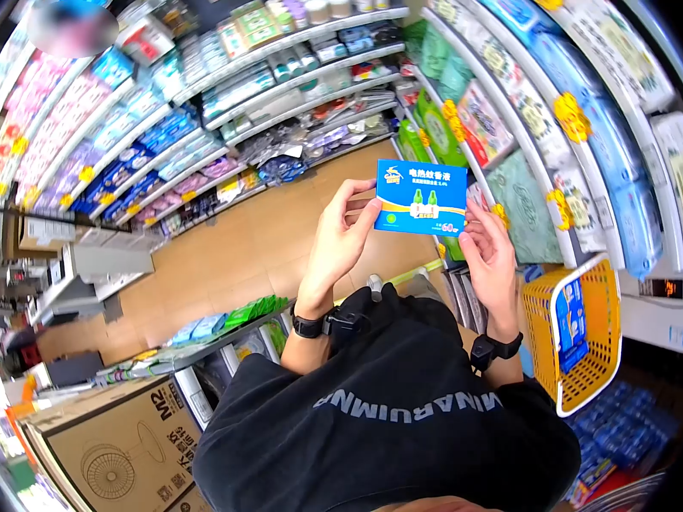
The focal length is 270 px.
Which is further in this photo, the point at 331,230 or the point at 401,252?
the point at 401,252

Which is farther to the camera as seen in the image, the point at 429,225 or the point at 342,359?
the point at 342,359

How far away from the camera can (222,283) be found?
5.513 ft

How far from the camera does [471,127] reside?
2.421 ft

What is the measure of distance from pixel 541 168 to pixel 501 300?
17.22 inches

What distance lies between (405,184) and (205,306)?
1.831m

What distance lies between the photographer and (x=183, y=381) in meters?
0.387

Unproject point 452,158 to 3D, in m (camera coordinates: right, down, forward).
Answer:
(0.471, -0.407, 0.990)

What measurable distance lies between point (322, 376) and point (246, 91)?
96.6 cm

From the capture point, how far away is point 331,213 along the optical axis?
327mm

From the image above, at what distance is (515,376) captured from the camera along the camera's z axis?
349 millimetres

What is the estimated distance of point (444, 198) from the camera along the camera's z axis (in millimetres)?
336

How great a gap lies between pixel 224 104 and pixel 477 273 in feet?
3.259

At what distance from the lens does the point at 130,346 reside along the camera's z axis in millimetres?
1723

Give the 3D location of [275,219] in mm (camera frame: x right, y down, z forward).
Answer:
(-412, -231, 1623)

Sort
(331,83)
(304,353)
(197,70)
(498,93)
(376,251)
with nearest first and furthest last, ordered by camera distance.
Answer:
1. (304,353)
2. (498,93)
3. (197,70)
4. (331,83)
5. (376,251)

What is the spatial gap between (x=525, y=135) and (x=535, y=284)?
1.358 ft

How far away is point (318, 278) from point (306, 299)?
3.5cm

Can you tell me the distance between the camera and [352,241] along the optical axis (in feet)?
1.044

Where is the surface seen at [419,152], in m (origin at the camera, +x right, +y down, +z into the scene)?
(0.406, -0.530, 1.251)

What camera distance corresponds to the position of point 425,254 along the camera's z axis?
1.588 m

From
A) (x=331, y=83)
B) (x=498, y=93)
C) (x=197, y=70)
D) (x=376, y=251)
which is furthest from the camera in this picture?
(x=376, y=251)

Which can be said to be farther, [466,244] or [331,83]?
[331,83]
